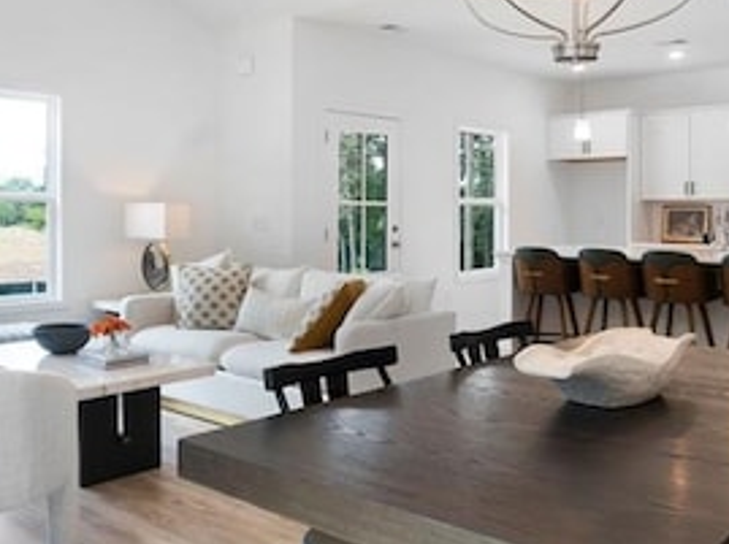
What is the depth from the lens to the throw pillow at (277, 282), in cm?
544.9
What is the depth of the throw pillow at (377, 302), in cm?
453.1
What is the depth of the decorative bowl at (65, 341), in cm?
419.7
